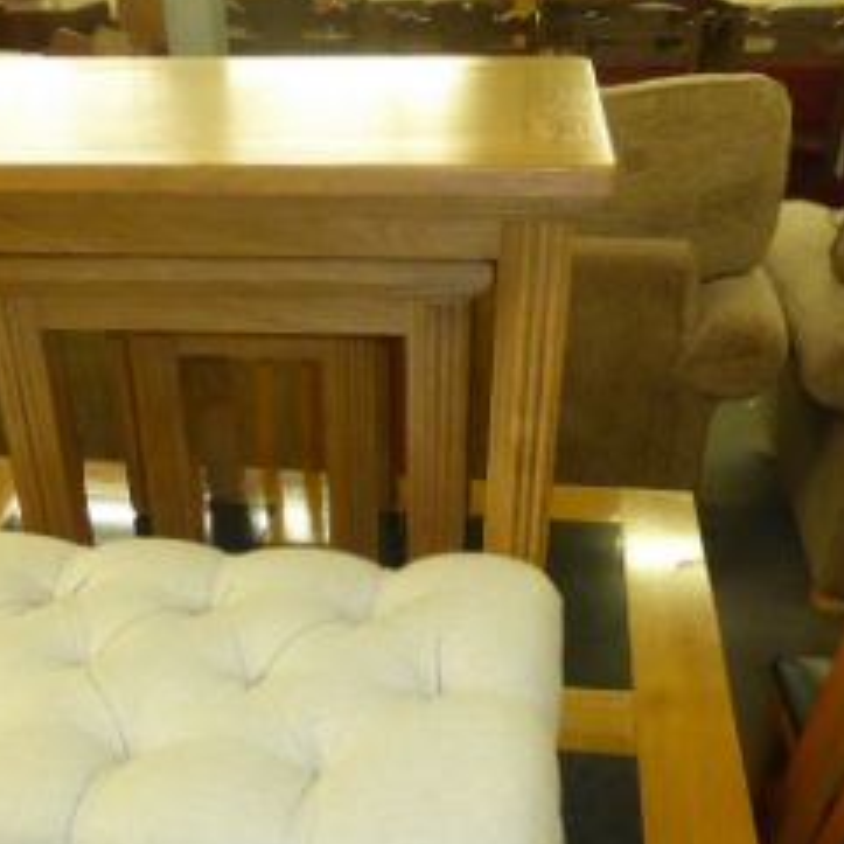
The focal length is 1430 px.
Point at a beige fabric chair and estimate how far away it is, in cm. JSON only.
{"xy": [674, 278], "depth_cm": 205.2}
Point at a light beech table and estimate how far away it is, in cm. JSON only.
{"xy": [204, 253], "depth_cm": 107.4}
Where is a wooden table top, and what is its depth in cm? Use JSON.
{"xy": [211, 134], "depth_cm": 105.2}
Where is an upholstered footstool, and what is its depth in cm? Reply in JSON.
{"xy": [169, 761], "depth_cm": 88.1}
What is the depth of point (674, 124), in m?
1.97
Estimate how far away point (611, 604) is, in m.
1.38
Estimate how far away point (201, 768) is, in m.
0.87
